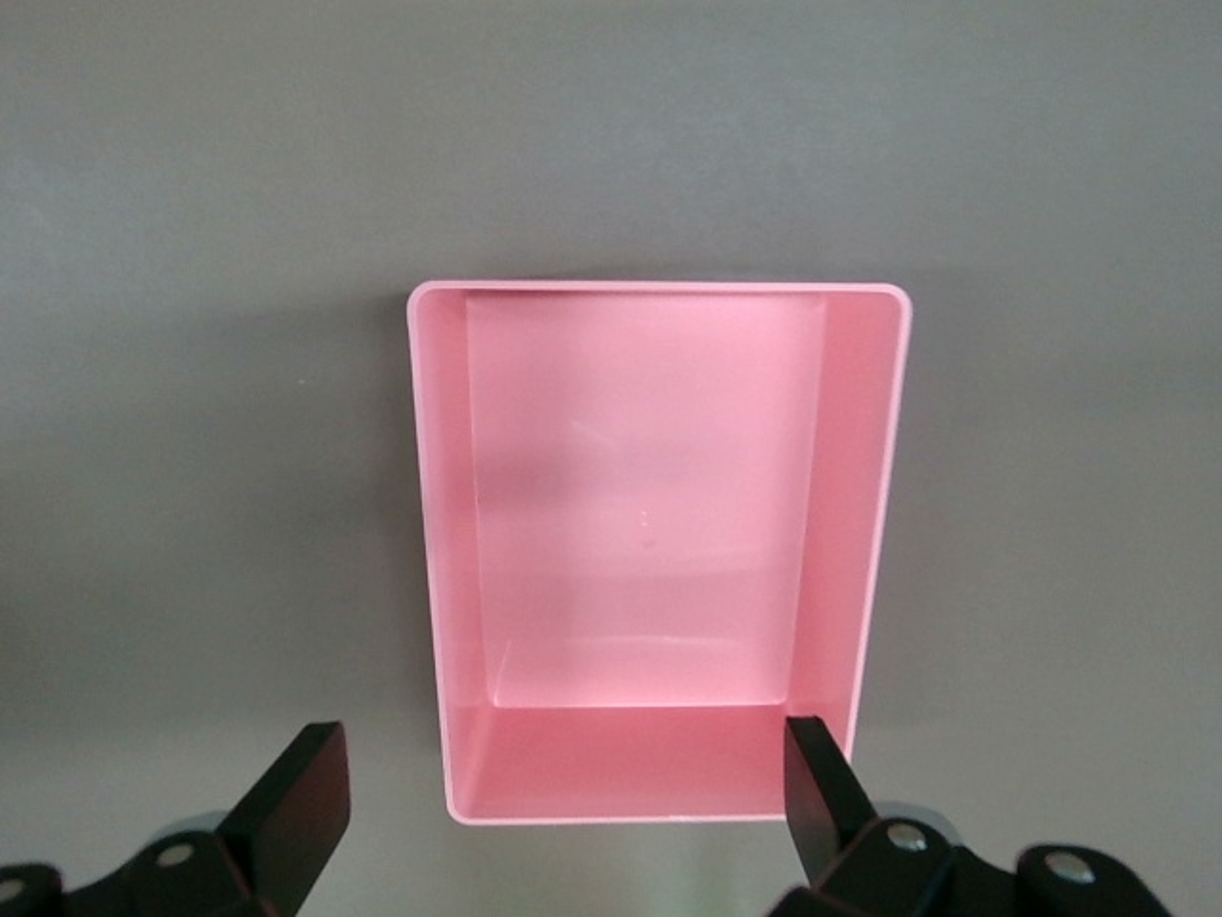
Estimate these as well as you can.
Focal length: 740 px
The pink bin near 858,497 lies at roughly 41 cm from the camera.
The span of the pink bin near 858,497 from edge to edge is 24 cm.
